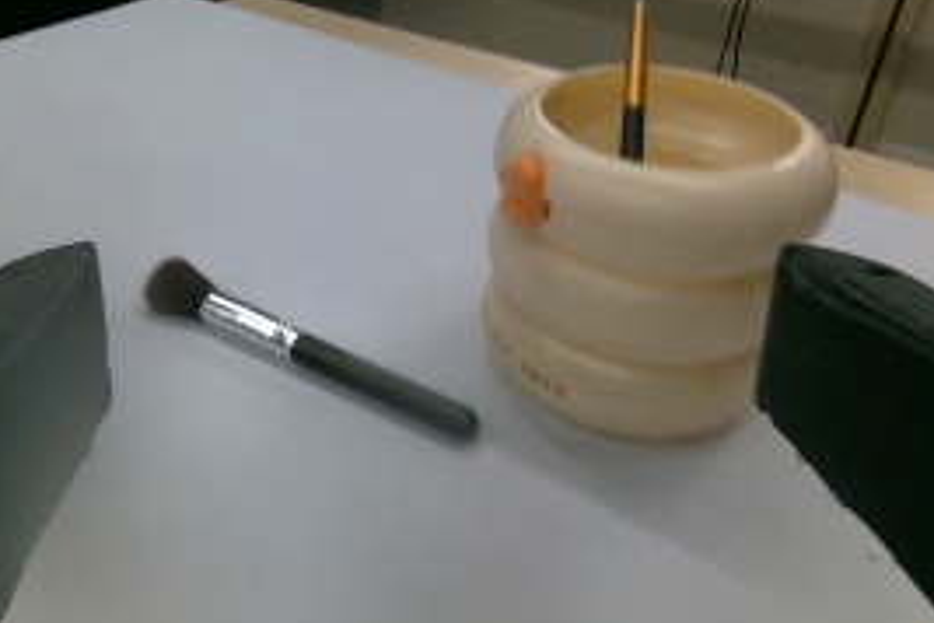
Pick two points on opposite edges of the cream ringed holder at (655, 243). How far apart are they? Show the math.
Real span: about 12.5 cm
Opposite edges: (563, 413), (705, 75)
Span in the image = sqrt((705 - 563)^2 + (413 - 75)^2) = 367 px
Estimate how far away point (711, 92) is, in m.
0.259
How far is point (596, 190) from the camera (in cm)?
21.0
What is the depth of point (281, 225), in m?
0.369
